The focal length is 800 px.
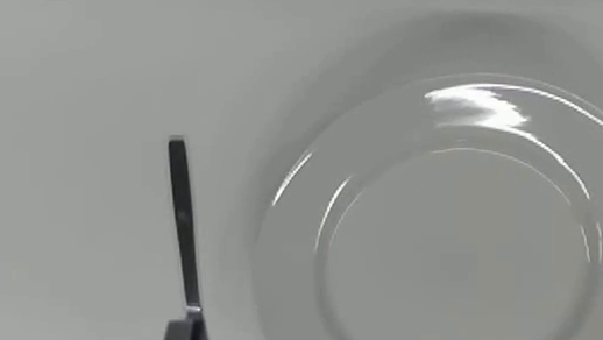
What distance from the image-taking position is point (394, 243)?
50.0cm

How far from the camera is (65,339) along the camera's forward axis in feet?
1.724

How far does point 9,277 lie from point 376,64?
27.3 centimetres

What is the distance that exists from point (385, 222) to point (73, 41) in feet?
0.716

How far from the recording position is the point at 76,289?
0.517 meters

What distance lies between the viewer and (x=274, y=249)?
0.487 metres

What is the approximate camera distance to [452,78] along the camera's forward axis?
1.541ft

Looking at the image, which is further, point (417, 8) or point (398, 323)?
point (398, 323)

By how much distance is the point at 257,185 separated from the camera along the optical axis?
500 mm

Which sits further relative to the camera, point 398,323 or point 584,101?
point 398,323

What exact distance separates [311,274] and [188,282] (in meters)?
0.083

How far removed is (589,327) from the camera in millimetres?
507

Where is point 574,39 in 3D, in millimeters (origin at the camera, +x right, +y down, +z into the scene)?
(157, -74, 479)

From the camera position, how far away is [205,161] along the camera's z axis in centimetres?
49.6

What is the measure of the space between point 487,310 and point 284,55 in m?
0.205

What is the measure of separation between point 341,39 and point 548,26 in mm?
119

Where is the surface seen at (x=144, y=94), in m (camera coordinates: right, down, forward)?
(-0.095, -0.045, 0.486)

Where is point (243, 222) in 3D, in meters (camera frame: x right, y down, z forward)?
(-0.037, 0.034, 0.506)

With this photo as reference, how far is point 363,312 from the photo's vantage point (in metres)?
0.510

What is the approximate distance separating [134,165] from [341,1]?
0.160 metres
